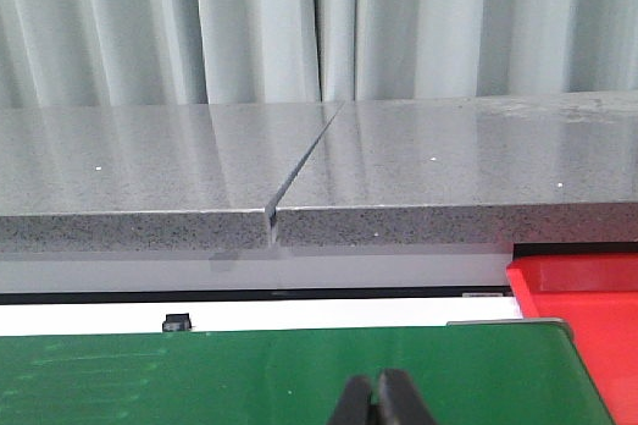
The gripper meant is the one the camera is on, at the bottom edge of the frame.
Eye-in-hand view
### How far must the arm move sideways so the gripper is aligned with the green conveyor belt?
left: 0.103 metres

